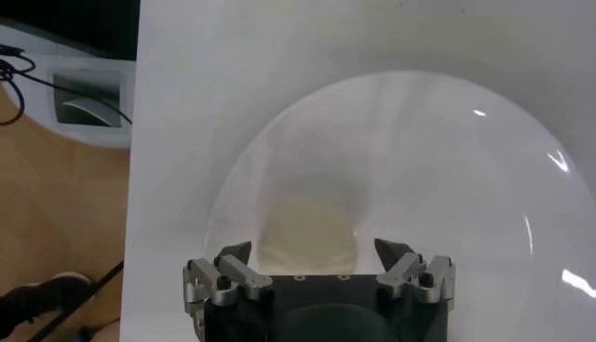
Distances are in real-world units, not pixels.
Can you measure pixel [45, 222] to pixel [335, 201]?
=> Roughly 1.149 meters
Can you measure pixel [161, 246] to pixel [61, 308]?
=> Roughly 1.016 meters
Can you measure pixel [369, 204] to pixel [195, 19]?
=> Roughly 0.213 meters
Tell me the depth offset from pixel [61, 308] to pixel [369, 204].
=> Roughly -0.711 meters
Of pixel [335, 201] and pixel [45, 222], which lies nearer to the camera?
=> Pixel [335, 201]
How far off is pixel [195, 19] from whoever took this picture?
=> Roughly 0.256 meters
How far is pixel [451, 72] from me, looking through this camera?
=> Roughly 0.254 meters
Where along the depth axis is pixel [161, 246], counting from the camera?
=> Roughly 0.262 meters
